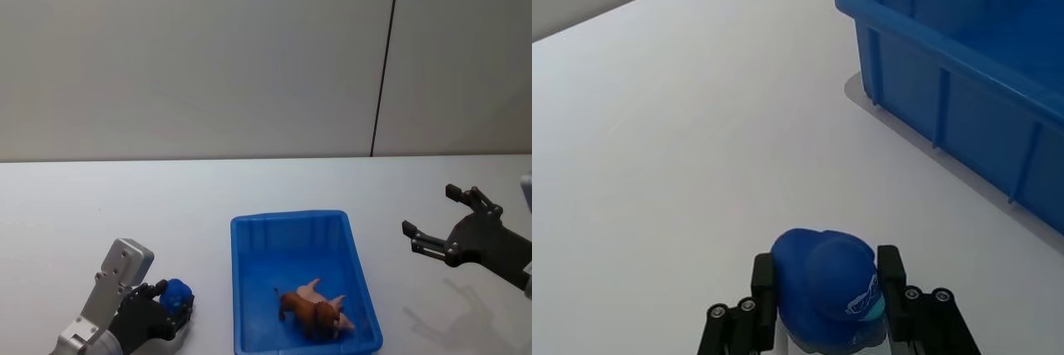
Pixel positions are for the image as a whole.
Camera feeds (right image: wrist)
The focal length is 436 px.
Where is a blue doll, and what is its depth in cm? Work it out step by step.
Pixel: (823, 285)
Edges: (779, 297), (879, 284)
Apparent size = √((879 − 779)² + (297 − 284)²) = 101 px
Actual size ≈ 3.8 cm
Distance = focal length × actual size / apparent size = 436 × 3.8 / 101 = 16.4 cm
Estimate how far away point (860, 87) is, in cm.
27.0
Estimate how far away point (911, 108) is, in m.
0.23
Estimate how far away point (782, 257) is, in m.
0.17
